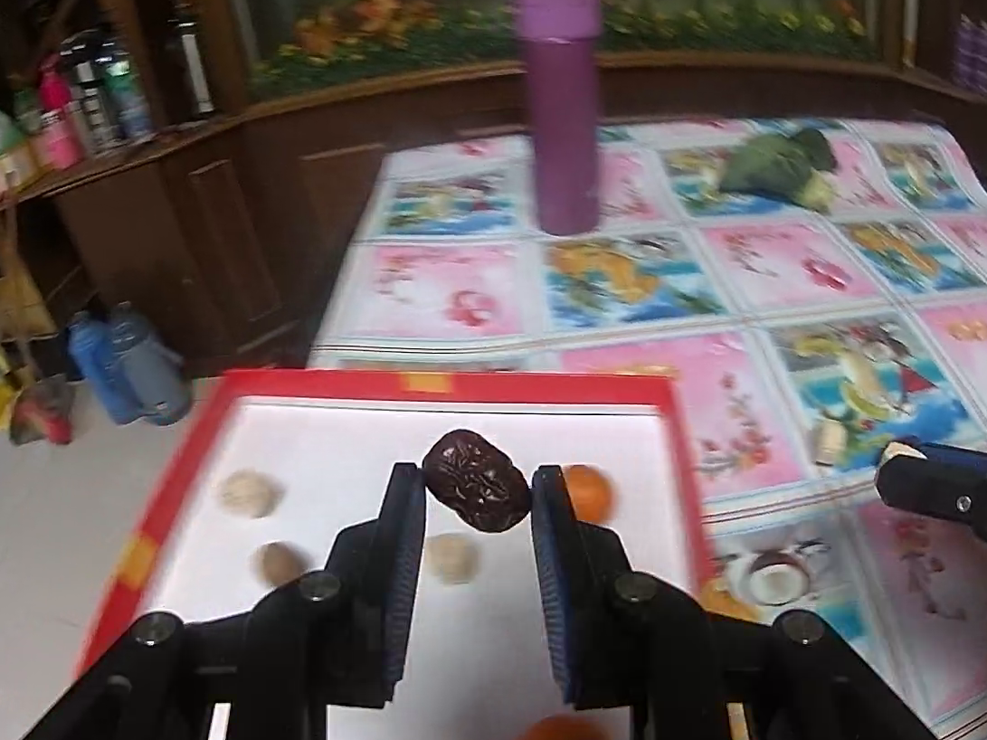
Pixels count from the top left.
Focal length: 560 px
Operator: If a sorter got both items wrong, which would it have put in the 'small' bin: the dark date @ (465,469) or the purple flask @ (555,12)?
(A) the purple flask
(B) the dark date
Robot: (A) the purple flask
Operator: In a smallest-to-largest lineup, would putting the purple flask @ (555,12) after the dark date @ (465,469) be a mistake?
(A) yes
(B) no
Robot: (B) no
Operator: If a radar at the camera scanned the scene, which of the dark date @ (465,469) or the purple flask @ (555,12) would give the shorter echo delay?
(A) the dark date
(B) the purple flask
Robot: (A) the dark date
